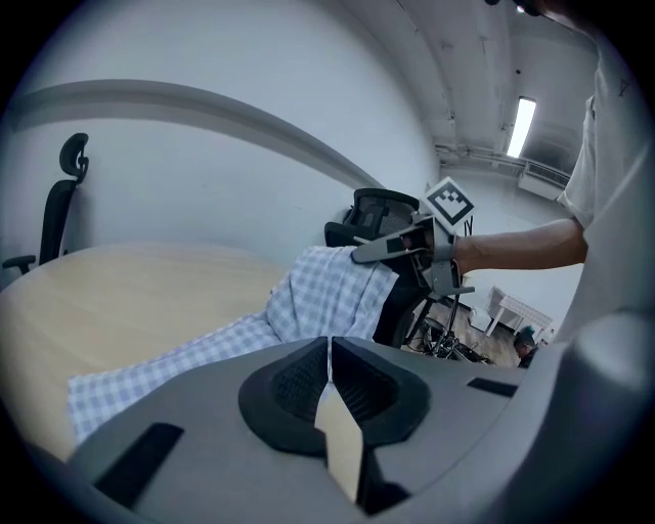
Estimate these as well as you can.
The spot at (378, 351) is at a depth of 0.081 m.
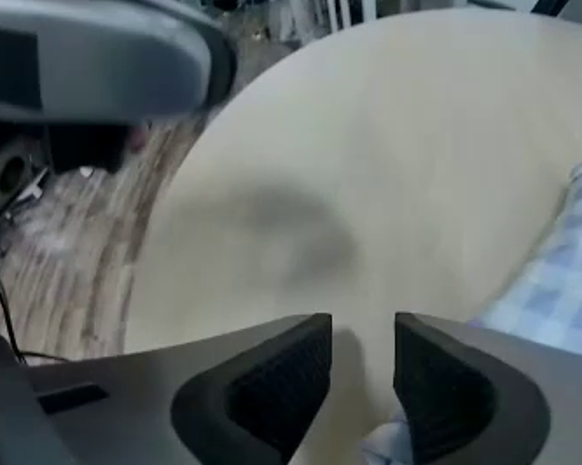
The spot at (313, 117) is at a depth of 0.236 m.
